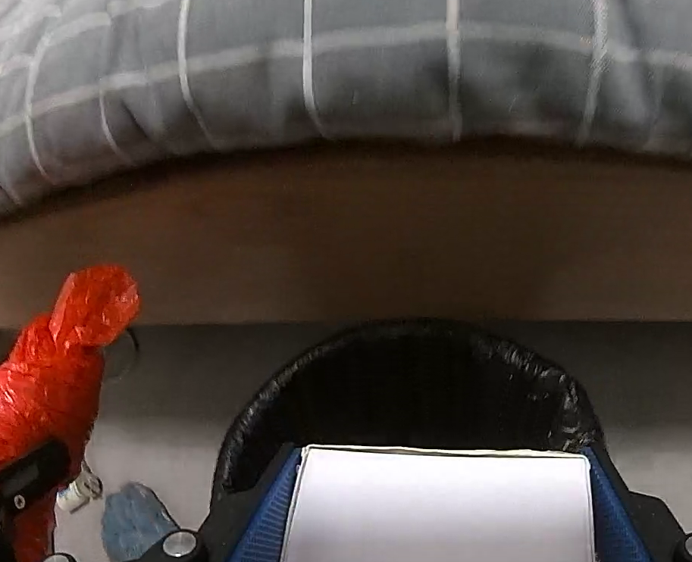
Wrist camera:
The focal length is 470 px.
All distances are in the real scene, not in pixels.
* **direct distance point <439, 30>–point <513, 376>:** 24.7 cm
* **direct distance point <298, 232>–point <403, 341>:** 12.9 cm
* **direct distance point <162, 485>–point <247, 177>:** 54.6 cm
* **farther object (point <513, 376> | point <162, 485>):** point <162, 485>
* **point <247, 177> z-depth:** 22.3 cm
